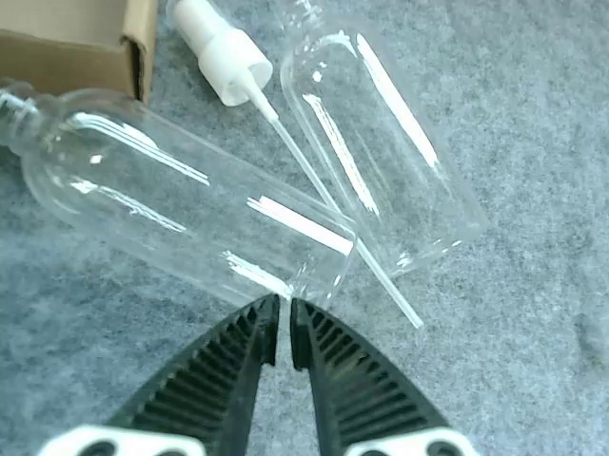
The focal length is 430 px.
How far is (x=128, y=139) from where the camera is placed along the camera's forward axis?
13.7 centimetres

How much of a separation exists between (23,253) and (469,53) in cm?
20.8

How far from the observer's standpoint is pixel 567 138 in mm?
221

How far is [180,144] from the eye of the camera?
0.495 ft

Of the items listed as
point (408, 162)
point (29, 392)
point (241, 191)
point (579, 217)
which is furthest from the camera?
point (579, 217)

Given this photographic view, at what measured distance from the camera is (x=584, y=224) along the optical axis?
208mm

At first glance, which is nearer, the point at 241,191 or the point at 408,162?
the point at 241,191

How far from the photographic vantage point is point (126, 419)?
78mm

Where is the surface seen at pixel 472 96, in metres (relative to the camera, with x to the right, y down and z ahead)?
(0.075, -0.064, 0.207)

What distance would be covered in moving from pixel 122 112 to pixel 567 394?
203 mm

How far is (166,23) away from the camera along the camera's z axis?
0.166 m

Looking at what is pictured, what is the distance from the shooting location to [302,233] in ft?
0.517

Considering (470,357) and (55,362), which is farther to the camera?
(470,357)

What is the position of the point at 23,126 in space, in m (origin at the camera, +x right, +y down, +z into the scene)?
(-0.079, -0.028, 0.116)

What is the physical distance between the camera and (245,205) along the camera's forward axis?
6.02 inches

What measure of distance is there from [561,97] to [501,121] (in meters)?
0.048

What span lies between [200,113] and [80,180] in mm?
49

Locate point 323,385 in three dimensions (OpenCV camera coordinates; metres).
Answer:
(0.002, 0.034, 0.092)

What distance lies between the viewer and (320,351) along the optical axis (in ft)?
0.338

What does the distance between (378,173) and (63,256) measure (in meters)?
0.117

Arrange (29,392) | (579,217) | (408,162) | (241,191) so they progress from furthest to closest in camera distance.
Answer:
(579,217)
(408,162)
(241,191)
(29,392)

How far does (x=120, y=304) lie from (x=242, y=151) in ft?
0.222

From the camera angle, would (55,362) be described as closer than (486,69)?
Yes
